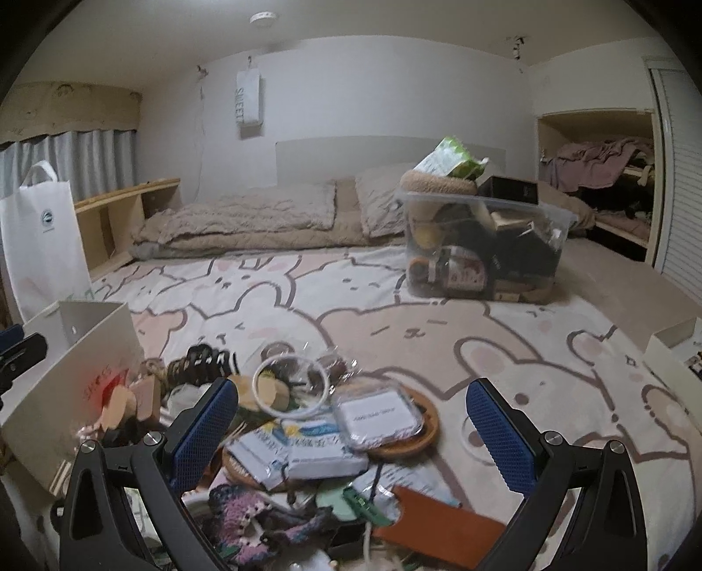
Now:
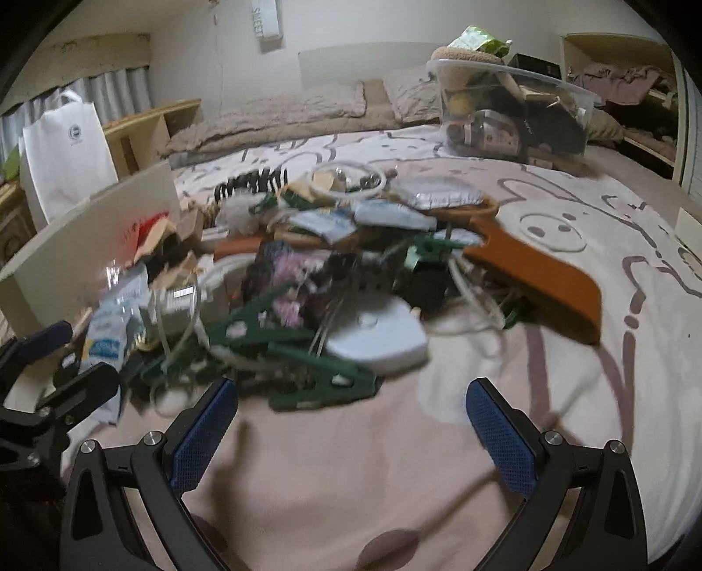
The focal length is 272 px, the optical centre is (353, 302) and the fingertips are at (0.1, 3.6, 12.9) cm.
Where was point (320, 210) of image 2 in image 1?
[264, 428]
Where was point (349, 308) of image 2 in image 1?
[283, 560]
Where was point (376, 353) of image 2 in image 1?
out of view
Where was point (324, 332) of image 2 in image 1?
out of view
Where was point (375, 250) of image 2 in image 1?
[309, 492]
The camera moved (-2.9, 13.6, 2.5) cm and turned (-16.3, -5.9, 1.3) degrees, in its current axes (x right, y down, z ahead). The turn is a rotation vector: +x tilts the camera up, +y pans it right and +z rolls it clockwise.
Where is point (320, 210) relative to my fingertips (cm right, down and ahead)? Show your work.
In image 1: (264, 428)
Lens distortion: too large to triangulate
Depth ≈ 23.5 cm
Right of the camera ≈ -3.0 cm
Down from the camera ≈ -8.3 cm
From the fingertips = (right, down, depth) − fingertips = (-3.0, -8.3, 23.5) − (0.1, 3.6, 12.9) = (-3.1, -11.9, 10.6) cm
If I closed now, would that point be between the fingertips? no
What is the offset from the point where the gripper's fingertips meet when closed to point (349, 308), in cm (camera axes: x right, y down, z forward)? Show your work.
In image 1: (283, 560)
Lens distortion: too large to triangulate
Depth ≈ 14.6 cm
Right of the camera = (x − centre x) × depth ÷ focal length = (349 − 353) × 14.6 ÷ 272 = -0.2 cm
Down from the camera = (y − centre y) × depth ÷ focal length = (308 − 302) × 14.6 ÷ 272 = 0.3 cm
From the fingertips = (right, down, depth) − fingertips = (-0.2, 0.3, 14.6) − (0.1, 3.6, 12.9) = (-0.3, -3.3, 1.7) cm
If I closed now, would that point be between the fingertips? no
